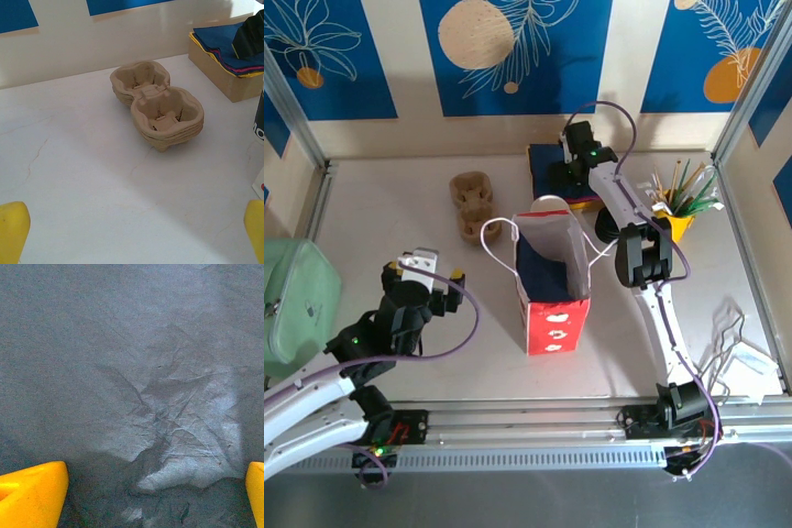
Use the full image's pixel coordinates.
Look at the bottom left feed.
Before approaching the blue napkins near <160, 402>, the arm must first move 0 cm to the right and 3 cm up.
